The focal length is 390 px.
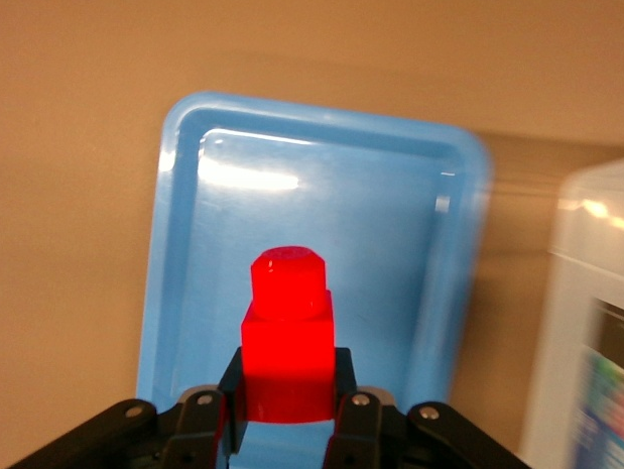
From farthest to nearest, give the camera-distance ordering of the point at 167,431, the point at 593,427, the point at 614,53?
the point at 614,53
the point at 593,427
the point at 167,431

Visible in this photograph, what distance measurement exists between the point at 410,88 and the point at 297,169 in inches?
4.63

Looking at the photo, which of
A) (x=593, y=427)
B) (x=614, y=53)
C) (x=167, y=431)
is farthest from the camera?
(x=614, y=53)

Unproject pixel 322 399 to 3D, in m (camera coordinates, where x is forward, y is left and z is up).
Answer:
(0.132, -0.003, -0.056)

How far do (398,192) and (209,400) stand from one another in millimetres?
260

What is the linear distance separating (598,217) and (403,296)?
0.518 feet

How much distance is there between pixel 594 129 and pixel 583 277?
13.1 cm

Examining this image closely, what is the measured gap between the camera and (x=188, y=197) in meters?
0.34

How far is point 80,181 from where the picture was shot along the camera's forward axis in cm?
35.4

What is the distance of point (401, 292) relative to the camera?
347 mm

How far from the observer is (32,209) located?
14.14 inches

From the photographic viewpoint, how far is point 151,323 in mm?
337

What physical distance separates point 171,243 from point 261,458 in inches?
8.47

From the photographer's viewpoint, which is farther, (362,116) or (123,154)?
(123,154)

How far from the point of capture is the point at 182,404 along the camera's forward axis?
11.8cm

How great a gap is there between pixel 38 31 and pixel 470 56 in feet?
1.22

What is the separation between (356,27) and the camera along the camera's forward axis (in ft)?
1.07

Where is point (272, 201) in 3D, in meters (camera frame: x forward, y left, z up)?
(0.345, 0.034, 0.029)

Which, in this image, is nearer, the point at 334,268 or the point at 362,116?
the point at 362,116

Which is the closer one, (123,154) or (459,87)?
(459,87)

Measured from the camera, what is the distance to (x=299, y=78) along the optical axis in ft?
1.09

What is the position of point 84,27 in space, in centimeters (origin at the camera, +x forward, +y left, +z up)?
(33.9, 19.7, 17.9)

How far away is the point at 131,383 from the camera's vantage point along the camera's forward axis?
372 millimetres
